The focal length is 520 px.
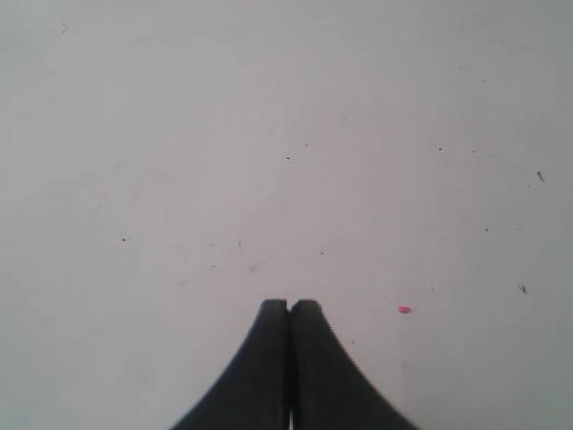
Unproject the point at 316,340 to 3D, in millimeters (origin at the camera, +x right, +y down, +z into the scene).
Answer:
(6, 23, 96)

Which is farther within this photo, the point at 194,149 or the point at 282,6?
the point at 282,6

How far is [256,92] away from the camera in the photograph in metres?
0.360

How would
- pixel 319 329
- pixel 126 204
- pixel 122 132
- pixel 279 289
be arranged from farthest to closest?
pixel 122 132
pixel 126 204
pixel 279 289
pixel 319 329

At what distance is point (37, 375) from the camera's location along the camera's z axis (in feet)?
0.810

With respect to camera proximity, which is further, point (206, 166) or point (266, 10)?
point (266, 10)

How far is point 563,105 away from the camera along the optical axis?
1.064ft

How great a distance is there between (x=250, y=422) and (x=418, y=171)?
0.248 metres

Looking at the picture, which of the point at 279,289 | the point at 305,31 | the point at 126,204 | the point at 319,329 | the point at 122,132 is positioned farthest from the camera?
the point at 305,31

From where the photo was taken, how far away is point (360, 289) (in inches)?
10.10

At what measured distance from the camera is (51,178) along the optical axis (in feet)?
1.070

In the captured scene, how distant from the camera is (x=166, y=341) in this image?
25.0 cm

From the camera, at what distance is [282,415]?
0.075 metres

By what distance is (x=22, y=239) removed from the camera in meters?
0.299

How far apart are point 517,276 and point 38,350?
0.761 feet

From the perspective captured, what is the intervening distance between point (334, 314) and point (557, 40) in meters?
0.264

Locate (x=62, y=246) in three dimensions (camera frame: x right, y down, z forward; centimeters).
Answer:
(-12.5, 1.8, 29.2)

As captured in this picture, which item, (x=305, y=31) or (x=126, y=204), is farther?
(x=305, y=31)

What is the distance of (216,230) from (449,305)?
0.126 metres

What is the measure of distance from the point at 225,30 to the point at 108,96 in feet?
0.354

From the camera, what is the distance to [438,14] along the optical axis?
0.400m

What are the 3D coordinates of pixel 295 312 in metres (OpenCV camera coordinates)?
(0.002, 0.021, 0.111)

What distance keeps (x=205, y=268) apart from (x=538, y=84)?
242mm
